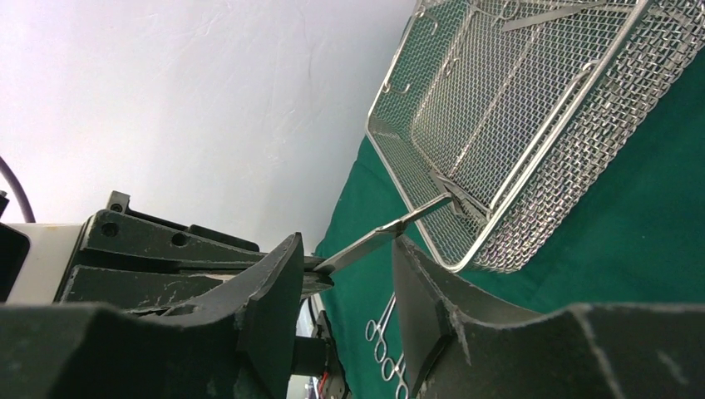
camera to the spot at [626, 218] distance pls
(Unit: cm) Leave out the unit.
23.9
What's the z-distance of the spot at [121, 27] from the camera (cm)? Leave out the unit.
65.6
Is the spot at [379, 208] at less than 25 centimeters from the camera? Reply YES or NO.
NO.
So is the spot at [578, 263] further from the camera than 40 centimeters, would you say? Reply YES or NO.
NO.
